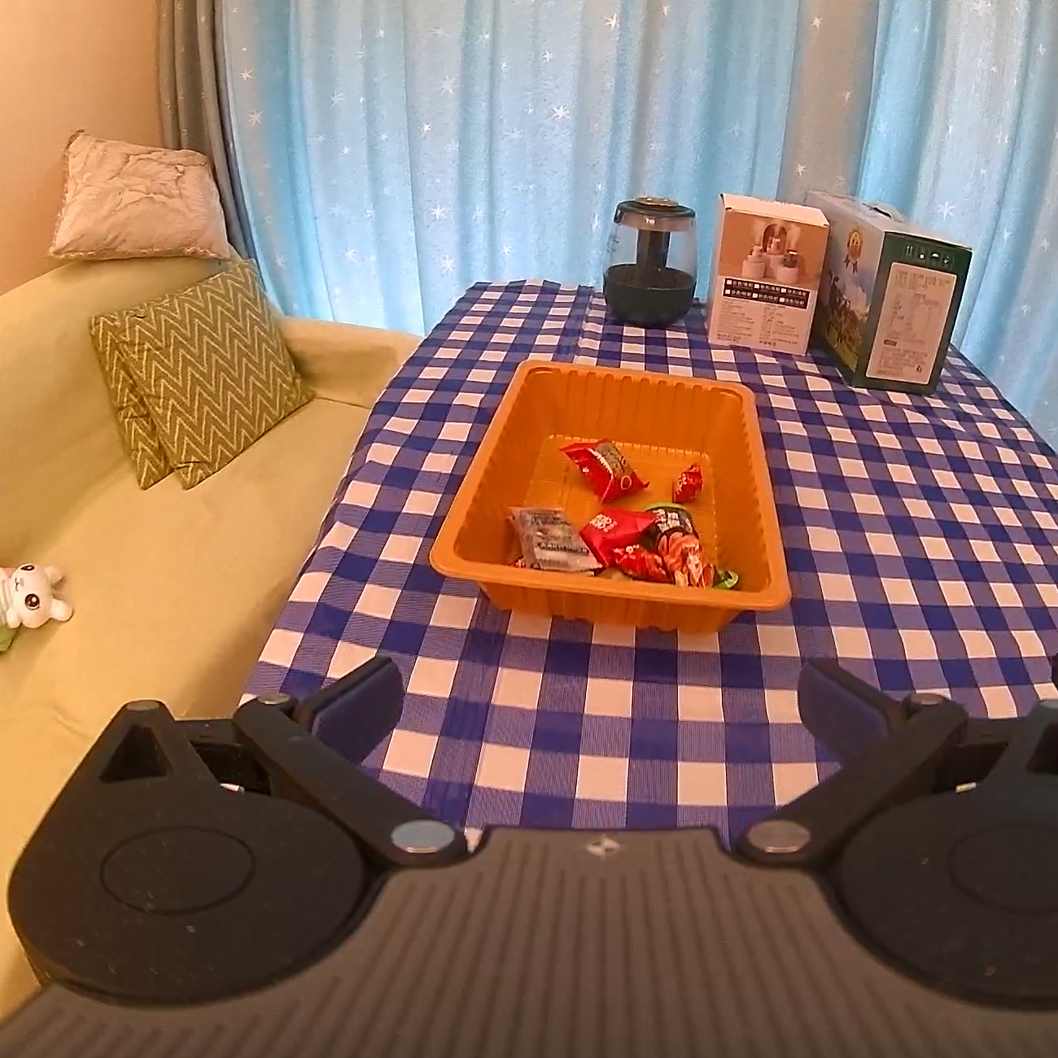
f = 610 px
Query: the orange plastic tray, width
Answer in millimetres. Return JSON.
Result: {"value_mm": 216}
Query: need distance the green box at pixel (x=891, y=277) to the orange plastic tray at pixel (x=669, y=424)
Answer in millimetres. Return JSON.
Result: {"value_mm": 334}
